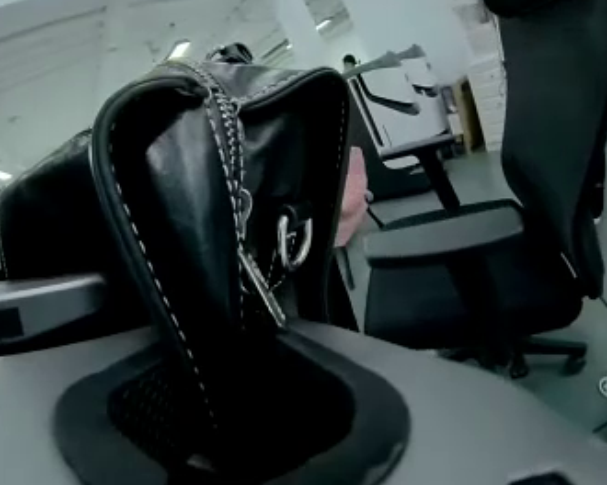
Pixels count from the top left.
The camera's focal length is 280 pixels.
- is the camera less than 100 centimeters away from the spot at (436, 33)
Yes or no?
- No
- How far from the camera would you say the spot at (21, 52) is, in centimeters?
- 127 centimeters
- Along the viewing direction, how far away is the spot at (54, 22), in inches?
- 49 inches
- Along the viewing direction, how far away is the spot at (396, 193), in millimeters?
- 2232 millimeters
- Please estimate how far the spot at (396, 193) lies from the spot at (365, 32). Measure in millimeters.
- 1965 millimeters
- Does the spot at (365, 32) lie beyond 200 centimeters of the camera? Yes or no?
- Yes
